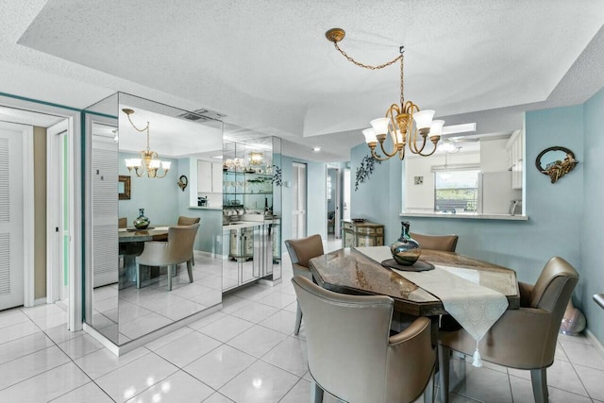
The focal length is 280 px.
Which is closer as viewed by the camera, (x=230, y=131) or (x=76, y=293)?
(x=76, y=293)

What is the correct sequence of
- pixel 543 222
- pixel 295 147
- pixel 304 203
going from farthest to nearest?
pixel 304 203 > pixel 295 147 > pixel 543 222

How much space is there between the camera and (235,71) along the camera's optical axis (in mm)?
2344

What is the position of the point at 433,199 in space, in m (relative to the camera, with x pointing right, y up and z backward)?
(3.56, 0.05, -7.46)

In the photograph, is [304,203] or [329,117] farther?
[304,203]

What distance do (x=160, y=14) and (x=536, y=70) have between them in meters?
2.89

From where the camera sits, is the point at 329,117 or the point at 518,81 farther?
the point at 329,117

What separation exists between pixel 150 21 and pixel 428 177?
288 inches

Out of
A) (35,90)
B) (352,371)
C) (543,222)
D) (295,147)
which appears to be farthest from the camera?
(295,147)

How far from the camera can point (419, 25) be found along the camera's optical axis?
5.76 ft

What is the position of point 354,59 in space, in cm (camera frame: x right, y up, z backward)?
(42, 114, -221)

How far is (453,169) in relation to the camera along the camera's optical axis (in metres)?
7.12

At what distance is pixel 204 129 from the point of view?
10.2ft

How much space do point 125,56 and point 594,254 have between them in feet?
13.5

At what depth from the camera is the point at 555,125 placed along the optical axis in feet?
9.20

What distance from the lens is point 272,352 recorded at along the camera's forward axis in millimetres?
2336

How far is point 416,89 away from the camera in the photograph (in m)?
2.78

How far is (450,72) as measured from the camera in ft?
8.07

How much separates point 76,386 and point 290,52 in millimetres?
2828

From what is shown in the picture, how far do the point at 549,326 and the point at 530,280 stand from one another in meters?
1.86

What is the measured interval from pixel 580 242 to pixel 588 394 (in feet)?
5.03

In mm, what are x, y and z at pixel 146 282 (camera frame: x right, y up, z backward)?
(-1442, -754, -2561)

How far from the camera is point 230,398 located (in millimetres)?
1803
